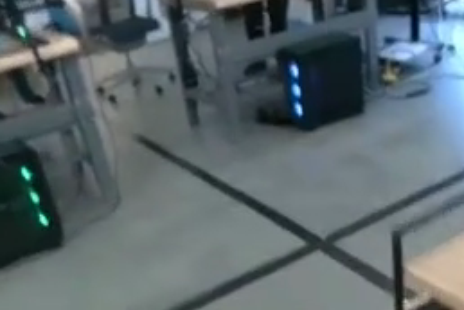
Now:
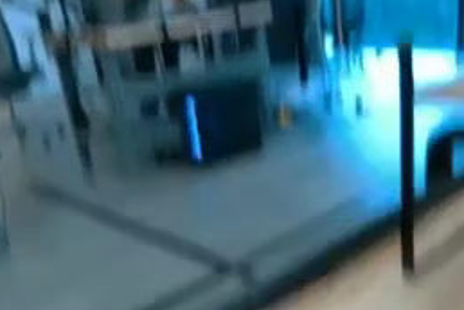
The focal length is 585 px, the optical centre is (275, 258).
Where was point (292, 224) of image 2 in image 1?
[384, 196]
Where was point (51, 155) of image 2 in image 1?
[162, 106]
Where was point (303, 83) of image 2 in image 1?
[413, 36]
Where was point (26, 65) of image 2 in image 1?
[142, 15]
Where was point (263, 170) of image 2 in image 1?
[363, 132]
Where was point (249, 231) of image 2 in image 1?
[341, 201]
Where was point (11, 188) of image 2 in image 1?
[125, 139]
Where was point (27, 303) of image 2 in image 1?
[135, 262]
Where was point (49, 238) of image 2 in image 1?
[156, 196]
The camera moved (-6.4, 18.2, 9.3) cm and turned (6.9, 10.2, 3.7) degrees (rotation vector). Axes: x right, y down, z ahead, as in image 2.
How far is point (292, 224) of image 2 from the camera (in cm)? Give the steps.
Same point in image 1: (384, 196)
Lens distortion: small
With the camera's turn undone = (384, 196) rotated by (-6.9, -10.2, -3.7) degrees = (276, 264)
Shift in y = 264 - 224 = 40 px
Pixels from centre = 264 - 258 = 6 px
Depth = (focal length * move down - pixels from centre * move ahead) / shift = (585 * 18.2 - 6 * 9.3) / 40 = (10647 - 55.8) / 40 = 10591.2 / 40 = 264.8 cm
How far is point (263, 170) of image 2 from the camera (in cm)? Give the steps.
Same point in image 1: (363, 132)
Lens distortion: small
With the camera's turn undone = (363, 132) rotated by (-6.9, -10.2, -3.7) degrees = (252, 203)
Shift in y = 203 - 170 = 33 px
Pixels from centre = 203 - 258 = -55 px
Depth = (focal length * move down - pixels from centre * move ahead) / shift = (585 * 18.2 - (-55) * 9.3) / 33 = (10647 - (-511.5)) / 33 = 11158.5 / 33 = 338.1 cm
